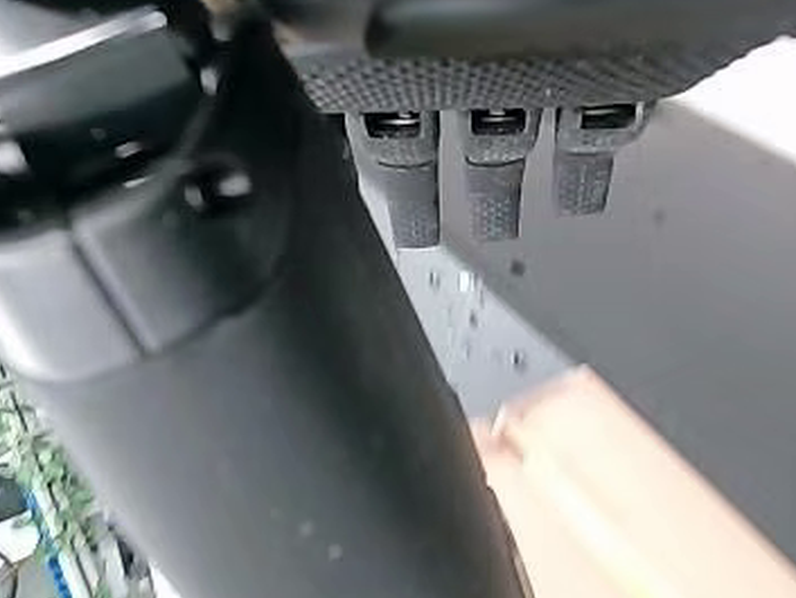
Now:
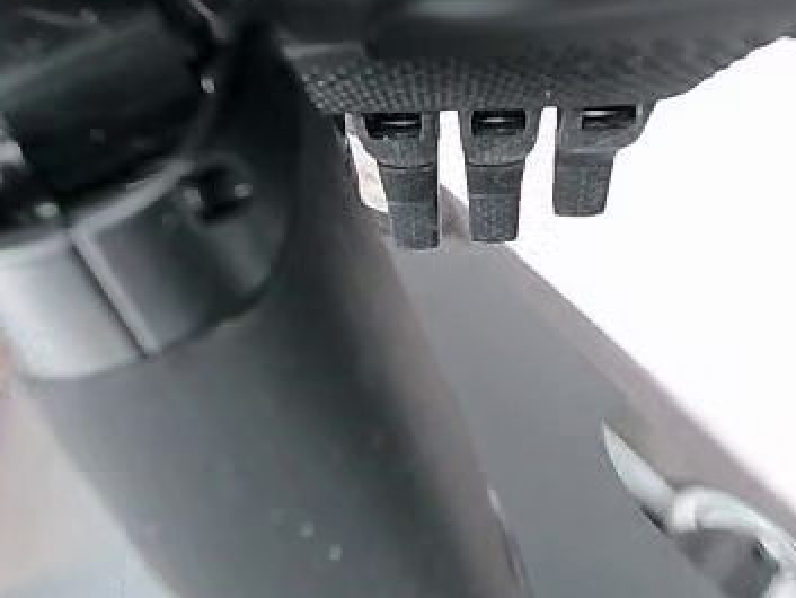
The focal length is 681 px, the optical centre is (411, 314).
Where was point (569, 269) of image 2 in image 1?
[786, 122]
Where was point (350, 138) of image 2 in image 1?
on the gripper
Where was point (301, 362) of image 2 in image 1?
on the gripper
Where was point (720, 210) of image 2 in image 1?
out of view
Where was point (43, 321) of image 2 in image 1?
on the gripper
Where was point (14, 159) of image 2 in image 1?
on the gripper
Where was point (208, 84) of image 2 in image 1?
on the gripper
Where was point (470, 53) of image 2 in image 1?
on the gripper
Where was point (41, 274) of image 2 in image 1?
on the gripper
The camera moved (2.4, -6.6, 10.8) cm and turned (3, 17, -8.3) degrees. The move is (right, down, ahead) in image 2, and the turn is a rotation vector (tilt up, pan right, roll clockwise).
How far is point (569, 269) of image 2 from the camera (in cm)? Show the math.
Same point in image 1: (786, 122)
Lens distortion: small
Corrected for the turn = (786, 122) rotated by (-3, -17, 8.3) degrees = (569, 214)
Parallax in y = 214 - 269 = -55 px
Pixels from centre = 214 - 314 = -100 px
Depth = (focal length * move down - pixels from centre * move ahead) / parallax = (681 * (-6.6) - (-100) * 10.8) / (-55) = (-4494.6 - (-1080)) / (-55) = -3414.6 / (-55) = 62.1 cm
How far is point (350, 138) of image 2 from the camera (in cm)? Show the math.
Same point in image 1: it moves with the camera, so can't triangulate
Depth by eye ~ 10.7 cm
